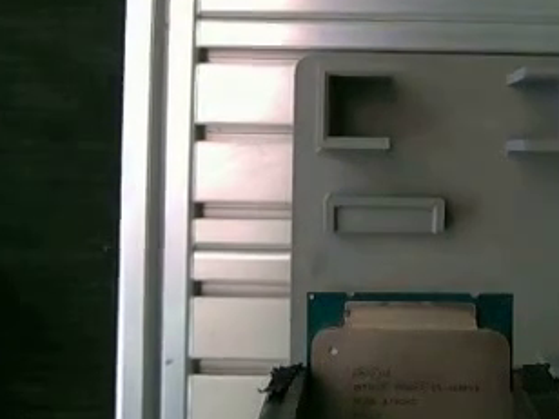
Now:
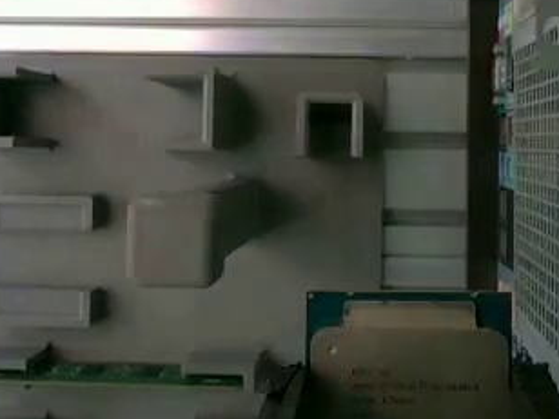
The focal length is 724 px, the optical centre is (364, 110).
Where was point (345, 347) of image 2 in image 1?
moved
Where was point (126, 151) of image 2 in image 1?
[464, 151]
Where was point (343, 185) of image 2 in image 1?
out of view
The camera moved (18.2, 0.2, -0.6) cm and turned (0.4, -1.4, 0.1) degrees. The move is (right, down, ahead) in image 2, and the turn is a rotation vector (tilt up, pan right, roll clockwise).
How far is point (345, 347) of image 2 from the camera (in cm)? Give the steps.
In image 1: it moved, so can't triangulate
Depth: about 15.2 cm
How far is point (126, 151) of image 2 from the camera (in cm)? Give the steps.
In image 1: (464, 151)
Lens distortion: small
Without the rotation = (464, 151) rotated by (-0.4, 1.4, -0.1) degrees = (482, 156)
Parallax in x = 482 - 126 = 356 px
Pixels from centre = 482 - 364 = 118 px
Depth = (focal length * move right - pixels from centre * move ahead) / parallax = (724 * 18.2 - 118 * (-0.6)) / 356 = (13176.8 - (-70.8)) / 356 = 13247.6 / 356 = 37.2 cm
